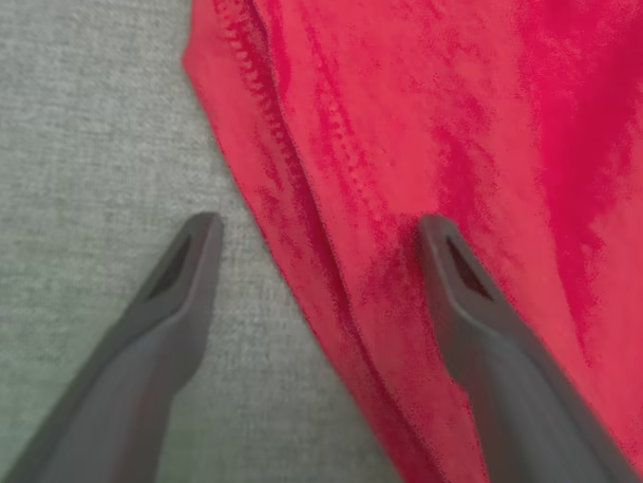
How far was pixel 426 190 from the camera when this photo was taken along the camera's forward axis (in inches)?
4.41

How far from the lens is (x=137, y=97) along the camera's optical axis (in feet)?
0.356

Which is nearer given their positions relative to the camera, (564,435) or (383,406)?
(564,435)

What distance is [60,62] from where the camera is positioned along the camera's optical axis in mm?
107

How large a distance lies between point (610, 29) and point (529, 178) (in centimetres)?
4.9

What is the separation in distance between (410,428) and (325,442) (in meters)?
0.017

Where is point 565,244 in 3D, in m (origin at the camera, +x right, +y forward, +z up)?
(0.055, 0.115, -0.001)

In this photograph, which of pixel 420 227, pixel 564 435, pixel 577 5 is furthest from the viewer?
pixel 577 5

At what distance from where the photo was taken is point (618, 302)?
0.112 meters

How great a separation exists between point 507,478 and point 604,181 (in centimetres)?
7.8

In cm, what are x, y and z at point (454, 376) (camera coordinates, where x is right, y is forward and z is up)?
(2.2, 8.6, -2.2)

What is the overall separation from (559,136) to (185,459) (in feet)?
0.350

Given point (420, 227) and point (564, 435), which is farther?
point (420, 227)

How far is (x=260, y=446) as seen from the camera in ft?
0.330

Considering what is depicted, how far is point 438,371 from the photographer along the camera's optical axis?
0.105 m

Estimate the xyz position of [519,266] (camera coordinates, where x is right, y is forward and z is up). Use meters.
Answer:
(0.042, 0.109, -0.005)

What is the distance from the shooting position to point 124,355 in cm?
7.3

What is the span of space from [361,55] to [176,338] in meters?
0.074

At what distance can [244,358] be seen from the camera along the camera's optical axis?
0.102 meters

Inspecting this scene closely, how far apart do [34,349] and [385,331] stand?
0.065 metres

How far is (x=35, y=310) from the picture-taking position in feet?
0.315

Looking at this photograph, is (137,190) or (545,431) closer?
(545,431)

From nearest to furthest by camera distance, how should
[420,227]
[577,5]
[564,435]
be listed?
[564,435] → [420,227] → [577,5]
